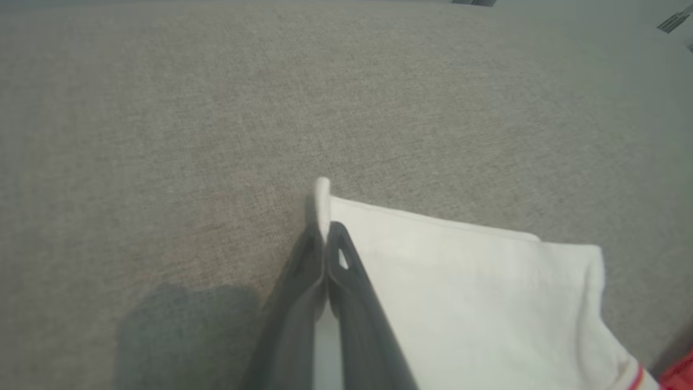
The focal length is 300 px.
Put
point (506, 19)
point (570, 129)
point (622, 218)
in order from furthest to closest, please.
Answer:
point (506, 19) > point (570, 129) > point (622, 218)

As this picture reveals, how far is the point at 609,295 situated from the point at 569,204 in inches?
1.98

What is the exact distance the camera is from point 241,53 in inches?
5.35

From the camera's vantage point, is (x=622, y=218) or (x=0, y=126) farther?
(x=622, y=218)

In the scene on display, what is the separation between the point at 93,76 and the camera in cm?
10.5

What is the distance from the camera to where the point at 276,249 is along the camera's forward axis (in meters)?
0.098

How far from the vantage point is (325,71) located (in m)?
0.148

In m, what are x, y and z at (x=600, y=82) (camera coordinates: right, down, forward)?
(0.235, -0.105, 0.282)

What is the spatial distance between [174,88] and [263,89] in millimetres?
35

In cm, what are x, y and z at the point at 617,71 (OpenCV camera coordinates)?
(28.4, -13.0, 31.8)

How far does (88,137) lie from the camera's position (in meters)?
0.092

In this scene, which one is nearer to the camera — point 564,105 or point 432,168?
point 432,168

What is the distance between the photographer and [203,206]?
0.313 feet

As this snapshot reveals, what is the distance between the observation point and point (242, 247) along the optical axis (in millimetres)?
94

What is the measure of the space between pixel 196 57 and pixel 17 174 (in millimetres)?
77

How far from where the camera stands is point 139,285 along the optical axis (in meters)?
0.078

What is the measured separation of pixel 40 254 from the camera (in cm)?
7.3

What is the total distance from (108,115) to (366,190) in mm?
97

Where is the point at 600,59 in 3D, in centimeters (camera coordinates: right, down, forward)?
(26.0, -14.0, 31.3)

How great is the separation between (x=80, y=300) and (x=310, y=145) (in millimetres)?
89

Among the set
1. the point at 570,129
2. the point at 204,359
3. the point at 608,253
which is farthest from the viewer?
the point at 570,129

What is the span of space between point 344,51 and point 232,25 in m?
0.058

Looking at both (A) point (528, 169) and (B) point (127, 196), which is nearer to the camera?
(B) point (127, 196)
